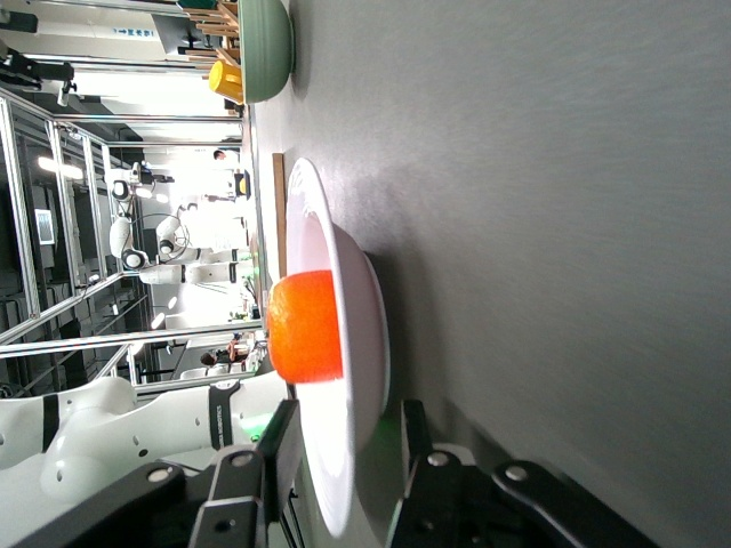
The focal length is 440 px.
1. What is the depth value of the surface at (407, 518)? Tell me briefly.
88 millimeters or so.
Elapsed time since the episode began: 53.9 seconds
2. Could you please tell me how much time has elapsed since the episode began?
53.9 seconds have elapsed since the episode began.
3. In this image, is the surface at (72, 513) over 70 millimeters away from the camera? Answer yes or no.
yes
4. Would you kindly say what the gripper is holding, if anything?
Nothing, its jaws are open
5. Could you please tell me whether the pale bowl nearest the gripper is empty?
No, it has an orange inside
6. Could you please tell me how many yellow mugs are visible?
There is one yellow mug.
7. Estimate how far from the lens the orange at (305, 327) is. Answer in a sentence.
The orange at (305, 327) sits about 223 millimeters away.
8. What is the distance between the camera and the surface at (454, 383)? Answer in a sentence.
The surface at (454, 383) sits about 164 millimeters away.
